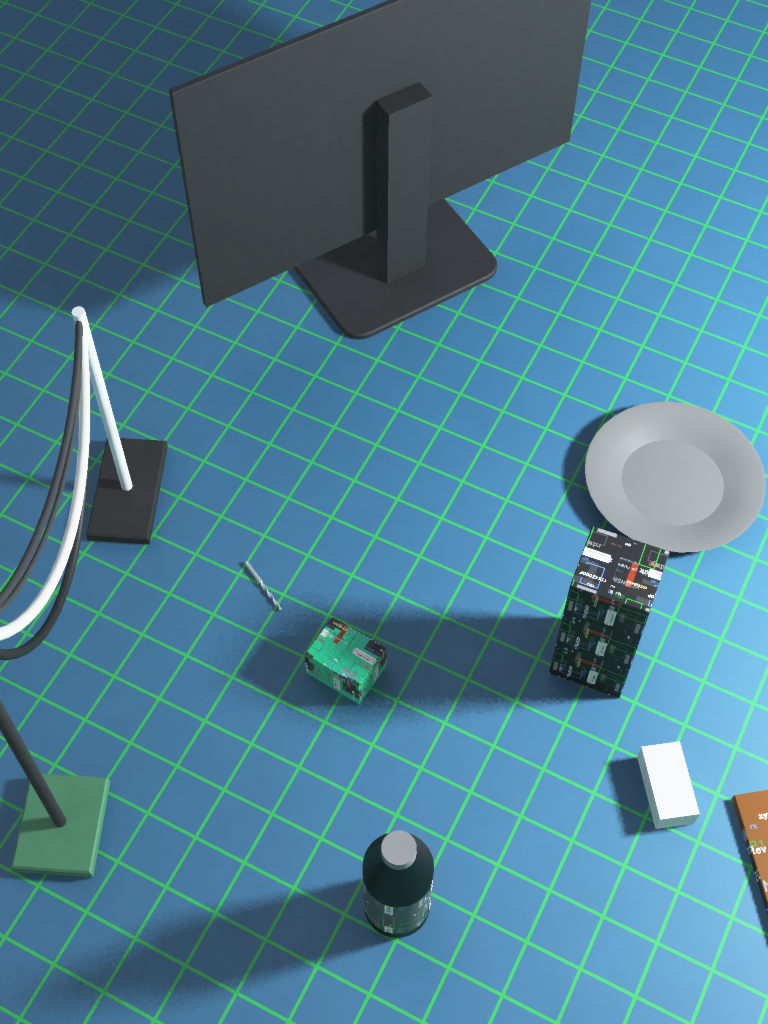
Depth estimate for point (344,202), please. (Unit: m) Digits only.
Answer: 1.6
Give the depth of the box at (607,610) relative to the camera. (Unit: m) Digits only.
Answer: 1.3
the depth at the block at (668,785) (m)? Digits only.
Answer: 1.4
